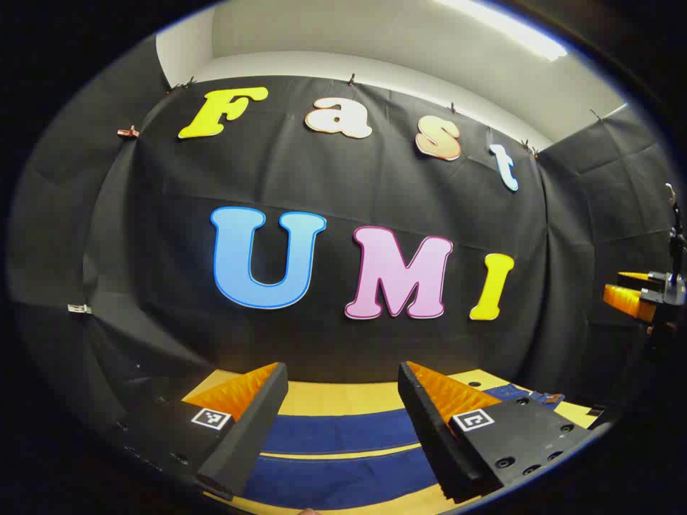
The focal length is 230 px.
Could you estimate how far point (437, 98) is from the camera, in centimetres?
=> 70.6 centimetres.
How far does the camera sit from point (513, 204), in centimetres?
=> 68.0 centimetres.
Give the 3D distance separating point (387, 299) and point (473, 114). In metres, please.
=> 1.007 metres.
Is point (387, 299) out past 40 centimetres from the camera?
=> Yes.
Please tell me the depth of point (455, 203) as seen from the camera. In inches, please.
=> 26.7 inches.
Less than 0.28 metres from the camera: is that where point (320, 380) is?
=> No.
